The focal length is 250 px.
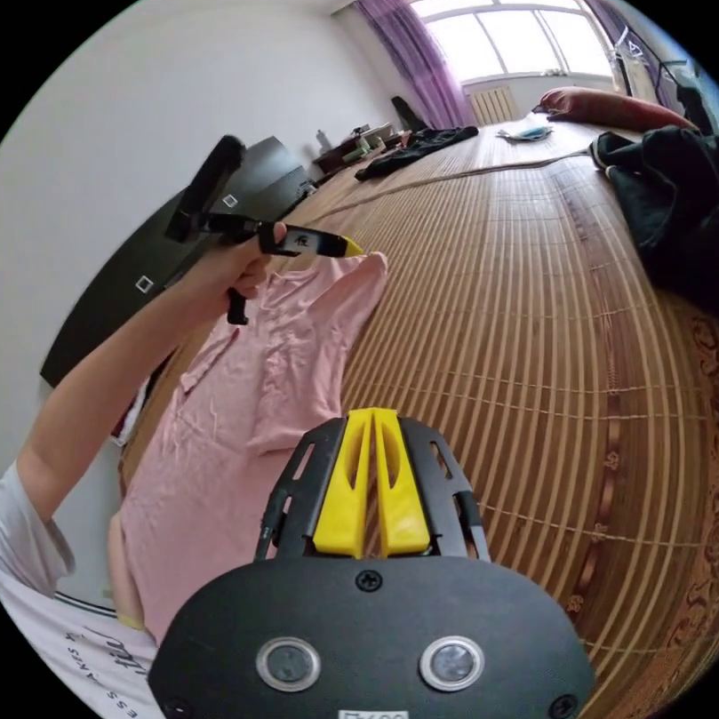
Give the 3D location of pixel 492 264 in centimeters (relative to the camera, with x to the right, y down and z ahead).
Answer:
(17.2, -12.8, 28.9)

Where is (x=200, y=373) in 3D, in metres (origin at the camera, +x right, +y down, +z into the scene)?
(-0.435, 0.031, 0.606)

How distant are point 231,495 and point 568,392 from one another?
41.5 cm

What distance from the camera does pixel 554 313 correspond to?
0.208 m

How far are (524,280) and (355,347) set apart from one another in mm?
228

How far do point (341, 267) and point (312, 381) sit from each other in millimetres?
246

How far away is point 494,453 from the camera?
0.172 m

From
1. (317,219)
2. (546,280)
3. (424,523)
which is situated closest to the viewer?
(424,523)

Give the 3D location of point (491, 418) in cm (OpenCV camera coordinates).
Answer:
(11.2, 4.8, 18.9)

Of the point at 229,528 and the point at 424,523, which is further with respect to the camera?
the point at 229,528

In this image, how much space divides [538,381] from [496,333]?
0.068 metres

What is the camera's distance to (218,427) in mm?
405

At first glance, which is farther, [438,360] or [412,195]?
[412,195]

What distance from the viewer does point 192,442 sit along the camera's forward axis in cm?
43.4

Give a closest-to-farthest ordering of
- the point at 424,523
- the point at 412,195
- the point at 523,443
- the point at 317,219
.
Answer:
the point at 424,523 → the point at 523,443 → the point at 412,195 → the point at 317,219

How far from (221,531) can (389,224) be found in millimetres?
641

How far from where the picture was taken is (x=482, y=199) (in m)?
0.397

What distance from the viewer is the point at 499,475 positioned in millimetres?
161

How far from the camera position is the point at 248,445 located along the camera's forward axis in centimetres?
32.8

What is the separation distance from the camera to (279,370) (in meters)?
0.388

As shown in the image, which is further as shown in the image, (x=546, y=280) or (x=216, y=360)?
(x=216, y=360)

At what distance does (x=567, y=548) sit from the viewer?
10.1 centimetres

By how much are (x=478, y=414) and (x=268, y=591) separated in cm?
20.3
